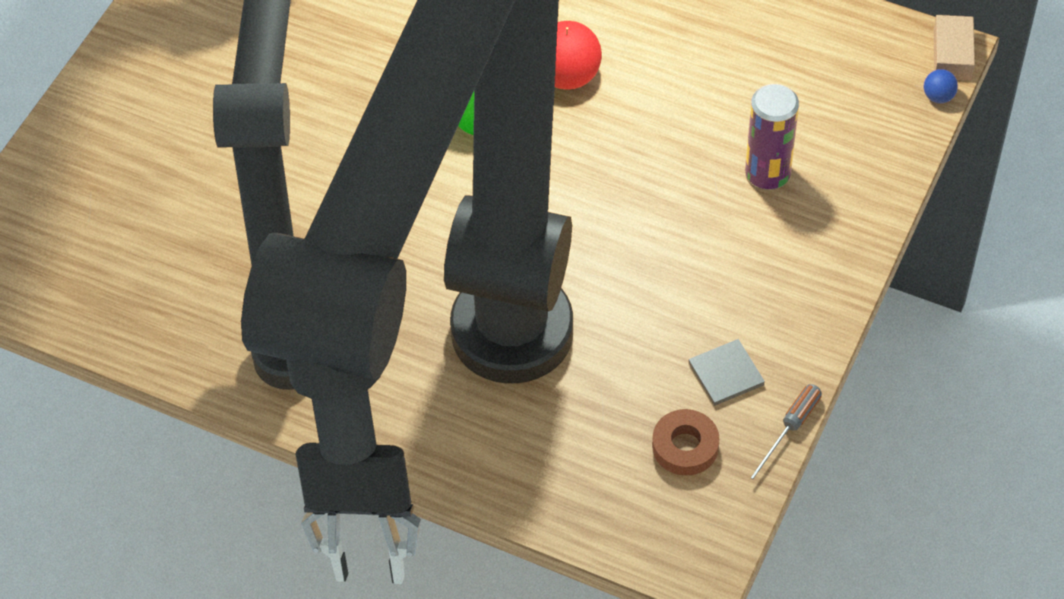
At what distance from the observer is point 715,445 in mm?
2458

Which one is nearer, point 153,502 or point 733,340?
point 733,340

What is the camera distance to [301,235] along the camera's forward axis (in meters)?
2.646

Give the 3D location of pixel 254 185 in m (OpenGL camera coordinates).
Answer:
(-0.275, 0.112, -2.299)

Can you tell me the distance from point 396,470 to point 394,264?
20.3 cm

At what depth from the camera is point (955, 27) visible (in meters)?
2.762

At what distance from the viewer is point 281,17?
2325mm

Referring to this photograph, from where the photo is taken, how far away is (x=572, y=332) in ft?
8.340

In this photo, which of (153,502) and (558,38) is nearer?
(558,38)

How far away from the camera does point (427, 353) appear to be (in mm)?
2553

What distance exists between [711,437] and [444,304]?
1.131 ft

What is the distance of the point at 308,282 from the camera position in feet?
6.246

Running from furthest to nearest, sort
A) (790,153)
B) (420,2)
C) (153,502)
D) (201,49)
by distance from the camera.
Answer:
(153,502)
(201,49)
(790,153)
(420,2)

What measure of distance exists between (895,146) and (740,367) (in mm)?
365

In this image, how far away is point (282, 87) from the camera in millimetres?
2242

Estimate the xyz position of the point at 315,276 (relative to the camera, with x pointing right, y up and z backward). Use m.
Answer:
(-0.178, 0.019, -1.906)

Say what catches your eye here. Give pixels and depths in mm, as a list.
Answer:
- box (954, 45): 2746 mm
- screwdriver (796, 415): 2476 mm

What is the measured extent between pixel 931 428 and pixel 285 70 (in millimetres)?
1182
